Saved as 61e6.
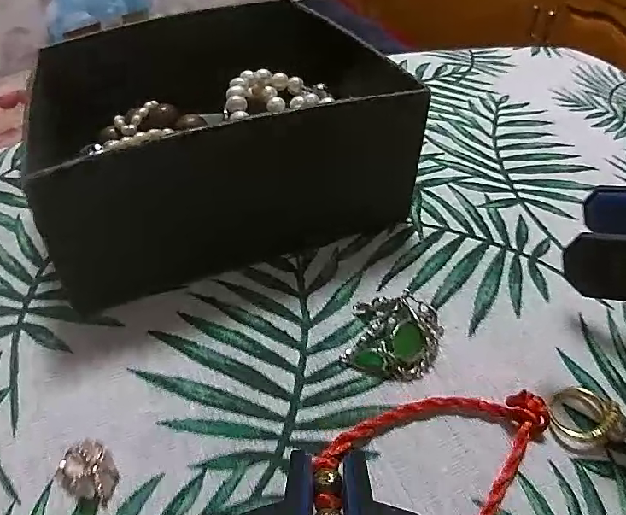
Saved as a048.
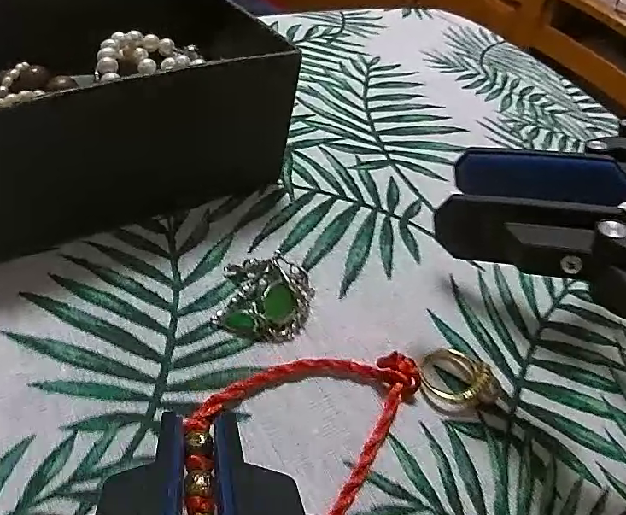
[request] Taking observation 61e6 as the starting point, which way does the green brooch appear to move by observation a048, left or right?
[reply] left
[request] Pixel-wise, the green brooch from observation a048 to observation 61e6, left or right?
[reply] right
